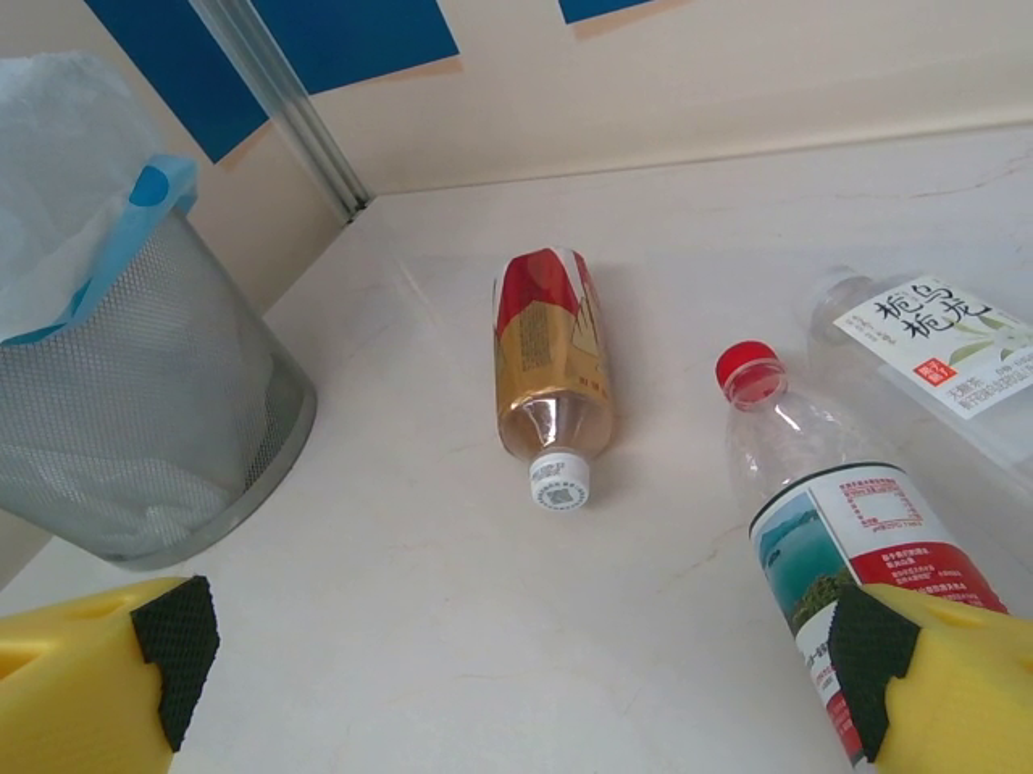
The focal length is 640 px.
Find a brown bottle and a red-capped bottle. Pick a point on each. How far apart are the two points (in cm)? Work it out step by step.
Brown bottle: pixel (552, 363), depth ≈ 34.7 cm
Red-capped bottle: pixel (823, 484), depth ≈ 24.1 cm
Gap across the image ≈ 10.9 cm
Depth gap = 34.7 − 24.1 = 10.6 cm
Total distance = √(gap across the image² + depth gap²) = √(10.9² + 10.6²) = 15.2 cm
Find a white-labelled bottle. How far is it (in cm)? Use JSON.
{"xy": [945, 331], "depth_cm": 27.6}
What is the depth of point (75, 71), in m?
0.354
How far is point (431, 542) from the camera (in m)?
0.379
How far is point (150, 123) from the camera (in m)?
0.395
